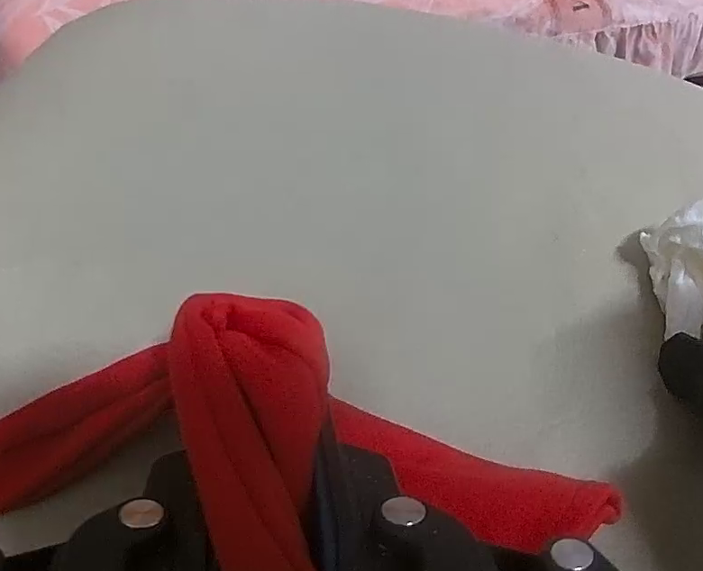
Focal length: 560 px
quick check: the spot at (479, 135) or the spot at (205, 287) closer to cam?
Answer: spot at (205, 287)
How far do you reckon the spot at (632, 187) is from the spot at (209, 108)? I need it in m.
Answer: 0.176
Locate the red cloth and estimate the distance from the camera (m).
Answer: (250, 445), 0.083 m
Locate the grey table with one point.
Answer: (314, 157)
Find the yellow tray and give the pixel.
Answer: can't see any yellow tray
